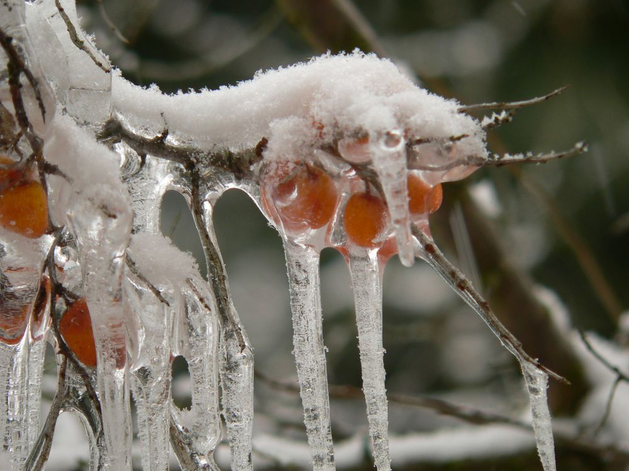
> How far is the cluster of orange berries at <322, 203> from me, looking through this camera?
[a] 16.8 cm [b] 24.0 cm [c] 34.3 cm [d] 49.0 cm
a
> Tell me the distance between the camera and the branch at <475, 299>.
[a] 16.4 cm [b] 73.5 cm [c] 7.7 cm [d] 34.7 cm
a
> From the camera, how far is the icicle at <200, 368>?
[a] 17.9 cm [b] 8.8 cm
a
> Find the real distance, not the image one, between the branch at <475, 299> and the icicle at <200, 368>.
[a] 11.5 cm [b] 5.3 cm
b
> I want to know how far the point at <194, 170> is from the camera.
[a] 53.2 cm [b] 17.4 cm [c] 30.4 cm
b
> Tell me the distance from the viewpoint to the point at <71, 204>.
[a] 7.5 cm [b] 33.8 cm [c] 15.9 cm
c
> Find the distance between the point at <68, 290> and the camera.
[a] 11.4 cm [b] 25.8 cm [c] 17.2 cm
c
